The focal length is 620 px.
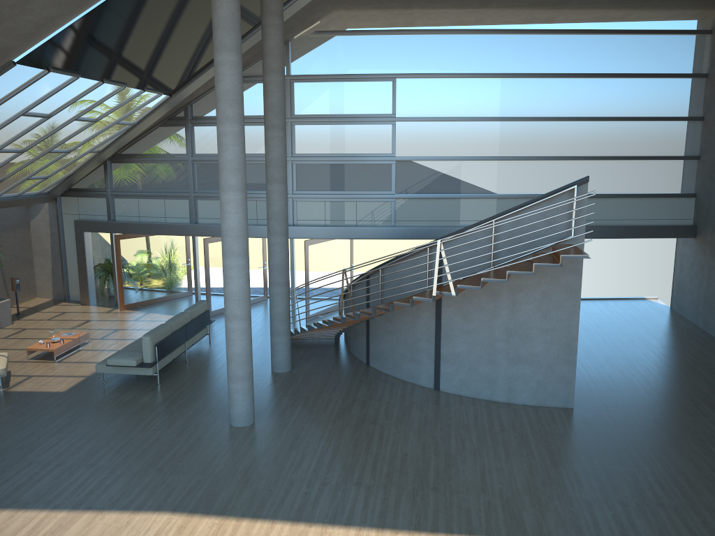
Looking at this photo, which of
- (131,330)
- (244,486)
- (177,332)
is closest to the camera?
(244,486)

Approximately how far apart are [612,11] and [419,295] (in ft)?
30.2

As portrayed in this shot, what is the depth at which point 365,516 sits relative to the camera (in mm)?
6886

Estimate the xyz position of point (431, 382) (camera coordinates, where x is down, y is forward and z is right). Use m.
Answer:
(1.95, 10.60, 1.26)

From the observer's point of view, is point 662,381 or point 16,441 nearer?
point 16,441

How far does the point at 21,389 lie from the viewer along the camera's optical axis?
35.0 feet

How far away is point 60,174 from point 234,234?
847 cm

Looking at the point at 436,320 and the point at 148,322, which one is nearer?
the point at 436,320

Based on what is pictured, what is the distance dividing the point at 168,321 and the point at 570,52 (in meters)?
10.6

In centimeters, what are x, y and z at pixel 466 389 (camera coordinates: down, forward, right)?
(201, 1025, 180)

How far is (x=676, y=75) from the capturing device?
14.2 metres

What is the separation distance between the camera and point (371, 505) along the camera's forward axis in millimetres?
7106

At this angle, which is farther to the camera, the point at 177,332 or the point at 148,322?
the point at 148,322

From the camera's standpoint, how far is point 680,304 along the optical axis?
15.6m

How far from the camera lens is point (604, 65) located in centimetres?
1421

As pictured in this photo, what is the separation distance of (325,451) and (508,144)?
29.5ft

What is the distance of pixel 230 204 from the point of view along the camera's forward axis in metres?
8.57

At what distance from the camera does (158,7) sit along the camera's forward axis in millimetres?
9231

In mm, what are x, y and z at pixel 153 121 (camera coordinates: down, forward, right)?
(-3407, 14420, -4756)

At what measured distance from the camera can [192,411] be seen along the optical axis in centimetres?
972

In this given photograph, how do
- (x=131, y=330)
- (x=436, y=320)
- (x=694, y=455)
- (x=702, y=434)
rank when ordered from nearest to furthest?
(x=694, y=455), (x=702, y=434), (x=436, y=320), (x=131, y=330)

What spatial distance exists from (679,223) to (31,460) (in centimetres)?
1427

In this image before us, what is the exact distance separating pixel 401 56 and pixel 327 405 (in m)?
8.29
